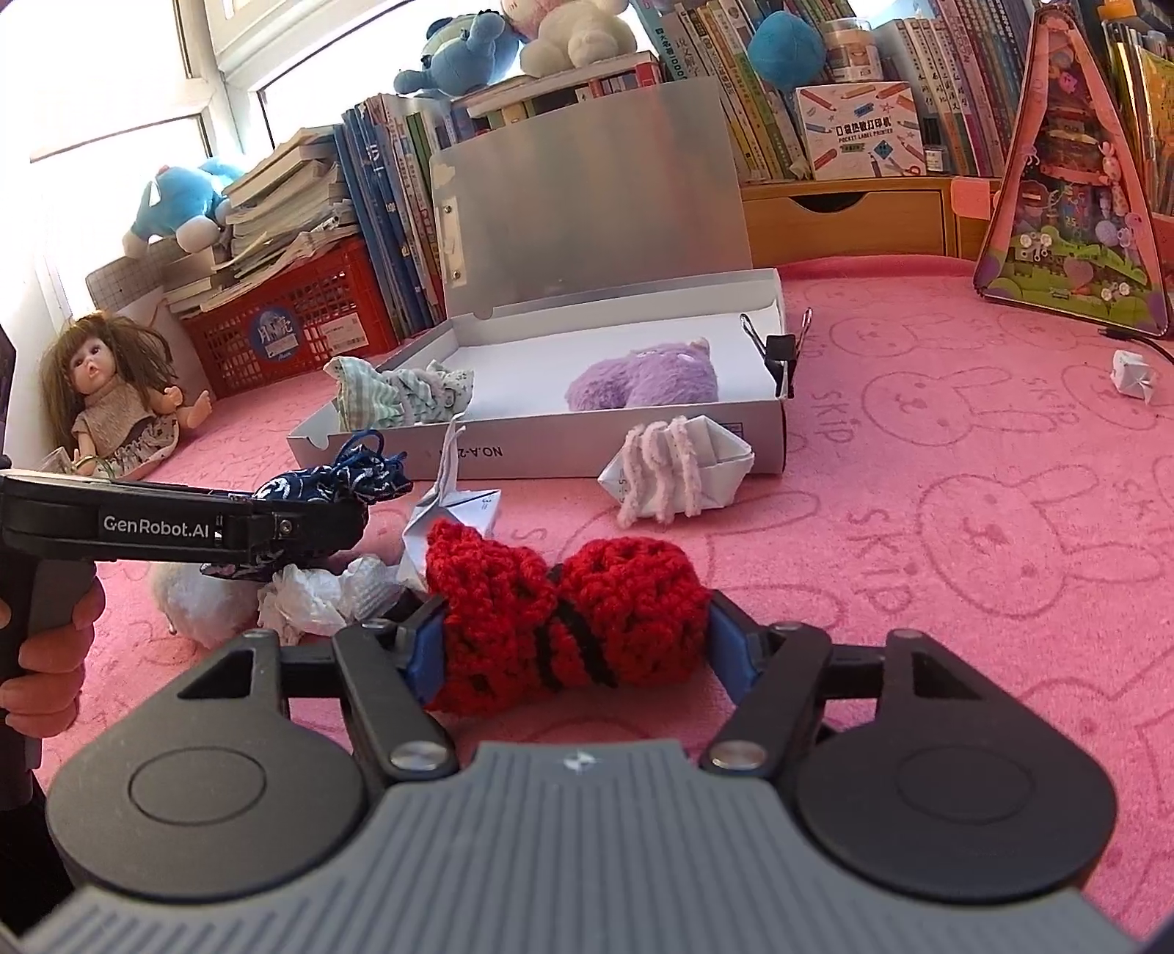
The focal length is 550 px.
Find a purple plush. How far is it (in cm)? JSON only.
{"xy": [658, 376], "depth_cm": 25.0}
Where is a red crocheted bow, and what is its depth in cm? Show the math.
Pixel: (621, 614)
Opposite edges: (445, 618), (706, 618)
Apparent span = 706 - 445 = 261 px
Actual span ≈ 6.0 cm
Distance = focal length · actual span / apparent span = 550 · 6.0 / 261 = 12.6 cm
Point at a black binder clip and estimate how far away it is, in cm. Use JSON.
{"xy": [780, 349], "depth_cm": 24.5}
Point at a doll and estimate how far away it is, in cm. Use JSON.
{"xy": [116, 409], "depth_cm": 48.5}
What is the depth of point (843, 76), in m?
0.38
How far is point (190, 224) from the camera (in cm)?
54.3
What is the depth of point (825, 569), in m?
0.17
